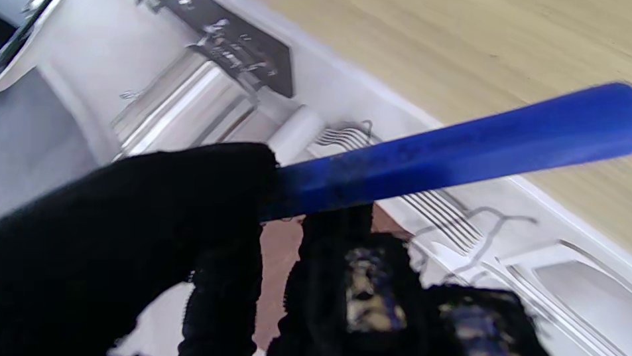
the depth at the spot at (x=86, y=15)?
Around 77.5 centimetres.

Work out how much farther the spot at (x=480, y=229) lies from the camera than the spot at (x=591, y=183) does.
Approximately 14.6 centimetres.

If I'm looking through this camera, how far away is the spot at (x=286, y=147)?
The depth is 59.2 centimetres.

